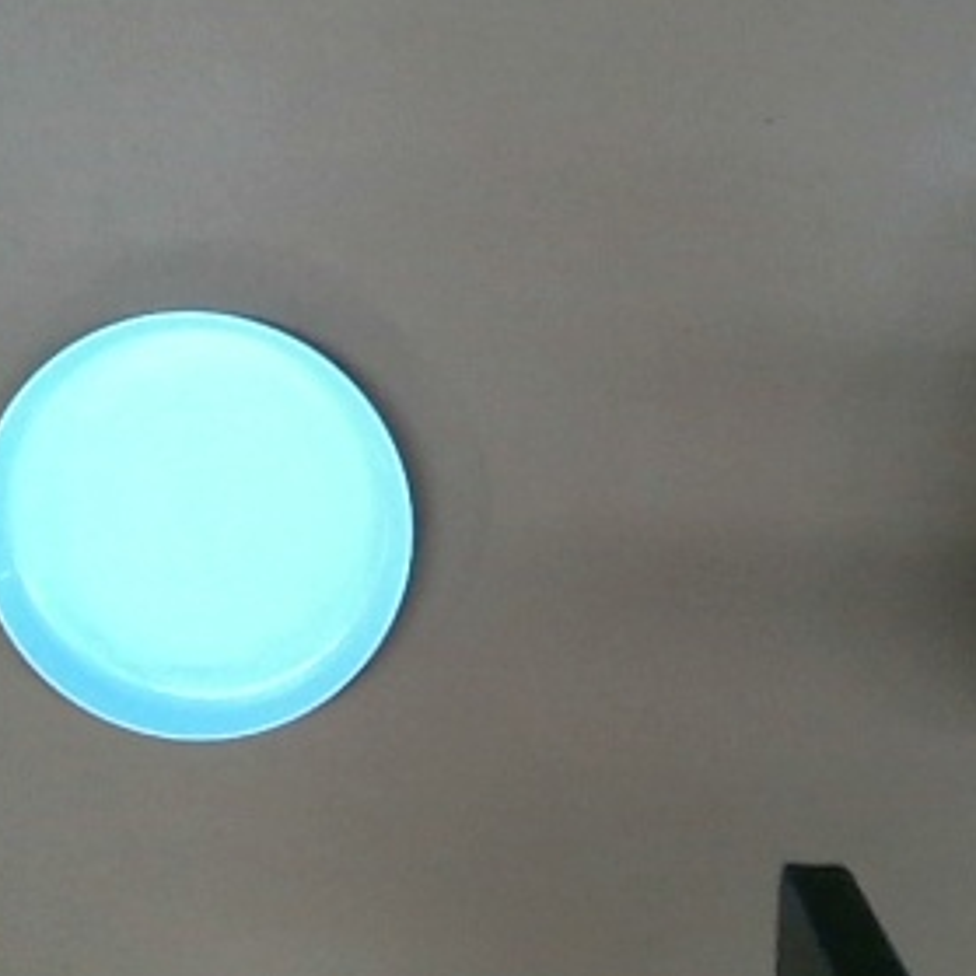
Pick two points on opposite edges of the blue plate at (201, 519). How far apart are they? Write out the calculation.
Physical size ≈ 18.6 cm
Opposite edges: (194, 313), (194, 739)
Apparent size = 739 - 313 = 426 px
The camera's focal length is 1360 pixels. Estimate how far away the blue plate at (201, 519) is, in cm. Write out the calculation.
Distance from the camera = focal length · physical size / apparent size = 1360 · 18.6 / 426 = 59.4 cm
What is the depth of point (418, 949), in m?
0.621
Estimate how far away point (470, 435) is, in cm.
58.7
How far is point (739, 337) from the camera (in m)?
0.581
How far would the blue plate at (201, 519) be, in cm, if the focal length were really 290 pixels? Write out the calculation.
Distance from the camera = focal length · physical size / apparent size = 290 · 18.6 / 426 = 12.7 cm
